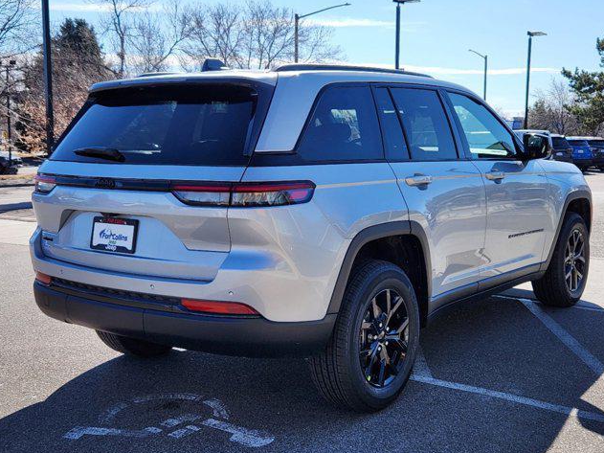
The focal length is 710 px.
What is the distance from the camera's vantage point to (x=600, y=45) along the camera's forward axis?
52555 mm

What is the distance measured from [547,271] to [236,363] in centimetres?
297

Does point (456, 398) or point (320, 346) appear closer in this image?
point (320, 346)

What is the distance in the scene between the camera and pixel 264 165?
129 inches

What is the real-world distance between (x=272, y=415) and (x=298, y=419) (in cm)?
15

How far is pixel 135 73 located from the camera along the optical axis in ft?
122

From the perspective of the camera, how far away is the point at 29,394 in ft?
13.5

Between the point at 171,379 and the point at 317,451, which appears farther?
the point at 171,379

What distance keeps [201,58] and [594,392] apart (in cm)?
3597

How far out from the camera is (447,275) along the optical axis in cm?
445

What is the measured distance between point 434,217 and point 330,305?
41.9 inches

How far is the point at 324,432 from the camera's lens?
3.61 meters

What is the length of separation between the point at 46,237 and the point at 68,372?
1.04 m

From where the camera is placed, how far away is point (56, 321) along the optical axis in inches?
225

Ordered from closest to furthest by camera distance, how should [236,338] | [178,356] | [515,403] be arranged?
[236,338] → [515,403] → [178,356]

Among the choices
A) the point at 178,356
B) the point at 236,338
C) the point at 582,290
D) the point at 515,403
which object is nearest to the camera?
the point at 236,338

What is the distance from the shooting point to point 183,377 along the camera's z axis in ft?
14.5

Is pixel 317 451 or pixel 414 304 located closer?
pixel 317 451

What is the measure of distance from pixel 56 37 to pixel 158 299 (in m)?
42.6

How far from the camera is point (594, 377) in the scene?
4.45 meters

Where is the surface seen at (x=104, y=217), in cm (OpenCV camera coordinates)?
(-99, -4, 357)

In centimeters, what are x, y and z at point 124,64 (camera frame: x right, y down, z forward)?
(-926, -845, 3697)

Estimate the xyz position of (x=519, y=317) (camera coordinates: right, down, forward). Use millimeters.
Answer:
(1830, 766, 5958)
